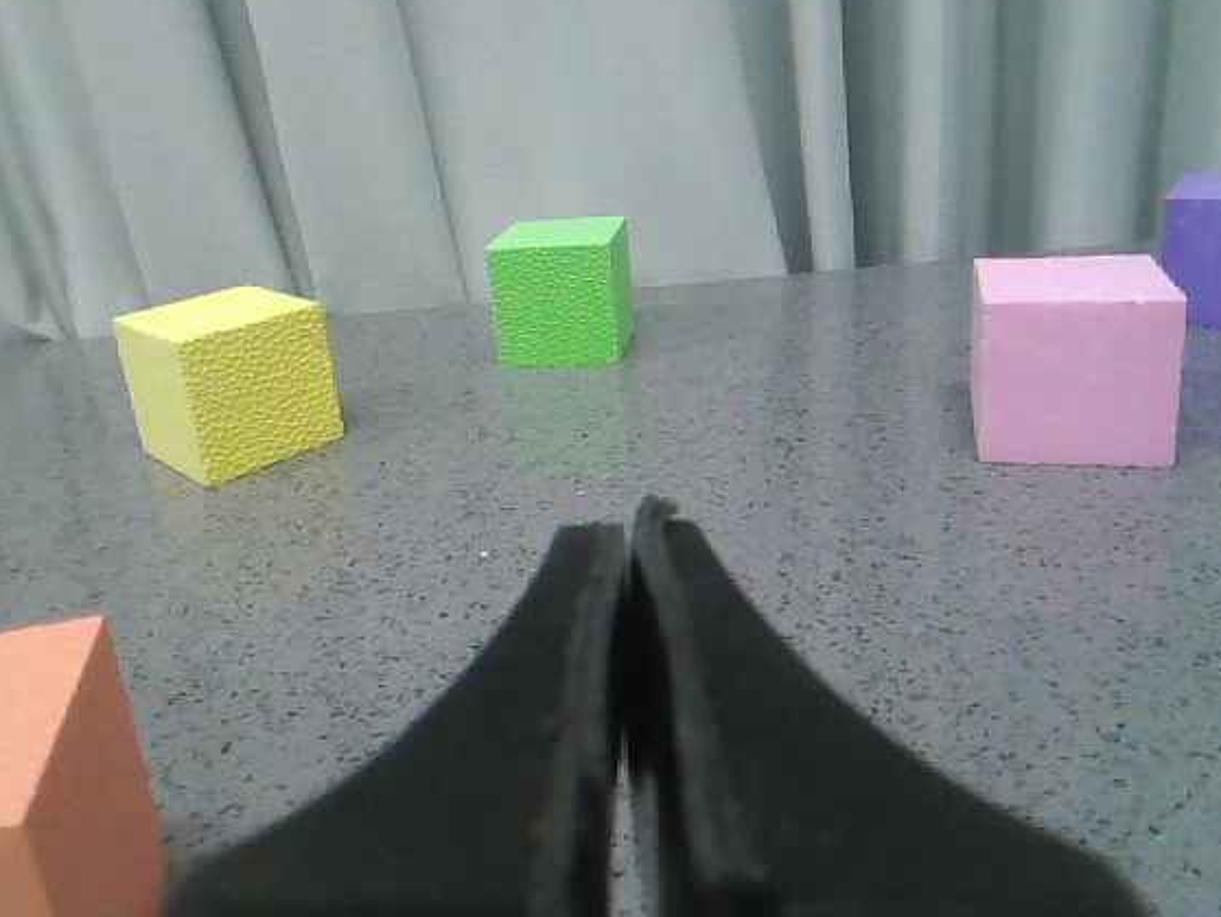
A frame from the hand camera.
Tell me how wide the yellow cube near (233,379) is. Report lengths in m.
My estimate is 0.084 metres.
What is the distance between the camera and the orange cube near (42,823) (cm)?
The camera is 16.5 centimetres from the orange cube near (42,823).
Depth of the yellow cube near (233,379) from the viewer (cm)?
Approximately 41.6 centimetres.
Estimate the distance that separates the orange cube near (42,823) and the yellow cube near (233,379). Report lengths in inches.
Close to 10.5 inches.
